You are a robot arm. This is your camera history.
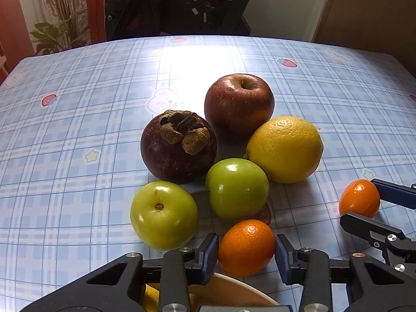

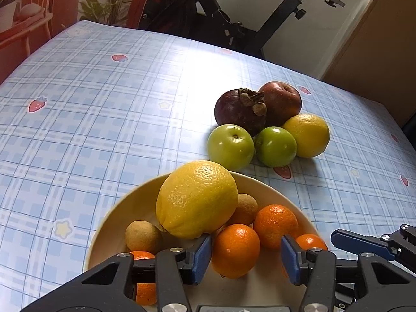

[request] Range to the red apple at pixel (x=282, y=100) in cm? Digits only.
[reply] 28.4
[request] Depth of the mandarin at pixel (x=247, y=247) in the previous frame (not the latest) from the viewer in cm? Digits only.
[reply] 13.6
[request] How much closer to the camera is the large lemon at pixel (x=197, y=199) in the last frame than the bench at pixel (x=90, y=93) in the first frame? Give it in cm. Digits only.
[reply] 8.9
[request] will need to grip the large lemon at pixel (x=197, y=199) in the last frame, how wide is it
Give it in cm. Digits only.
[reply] 6.2
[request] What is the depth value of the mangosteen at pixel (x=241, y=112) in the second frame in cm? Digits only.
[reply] 24.7
